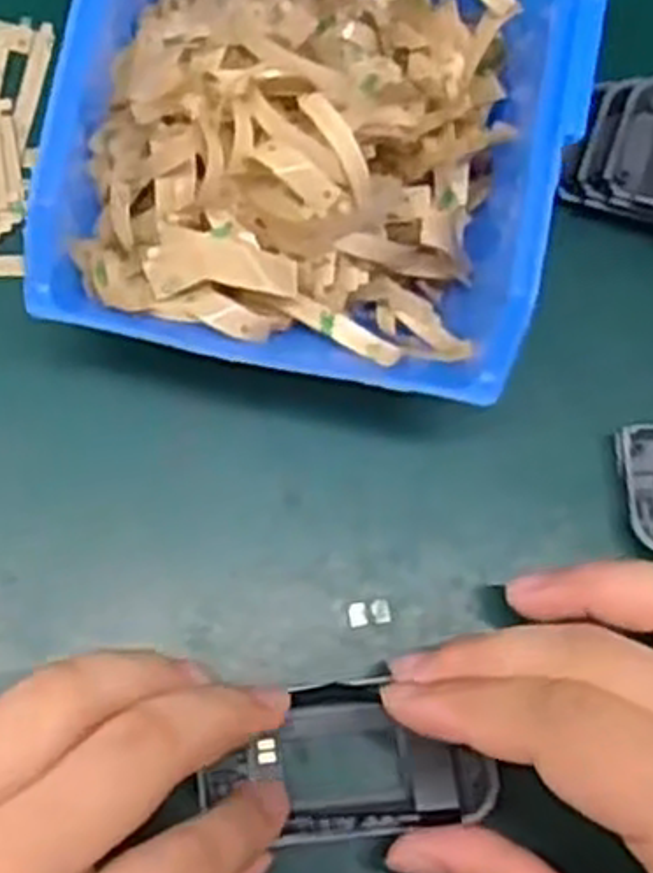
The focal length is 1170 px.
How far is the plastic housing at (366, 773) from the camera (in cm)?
30.4
